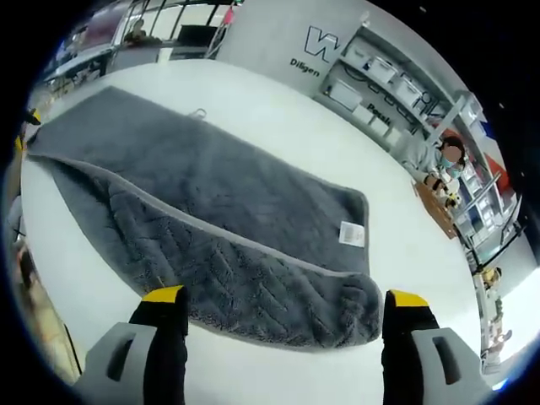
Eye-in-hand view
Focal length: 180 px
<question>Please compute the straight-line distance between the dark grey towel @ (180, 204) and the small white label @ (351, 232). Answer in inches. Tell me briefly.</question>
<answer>Close to 8.5 in.</answer>
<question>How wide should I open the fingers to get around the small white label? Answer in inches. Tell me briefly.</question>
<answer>It measures about 1.2 in.</answer>
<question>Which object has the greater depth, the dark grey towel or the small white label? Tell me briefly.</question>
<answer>The small white label lies farther out.</answer>
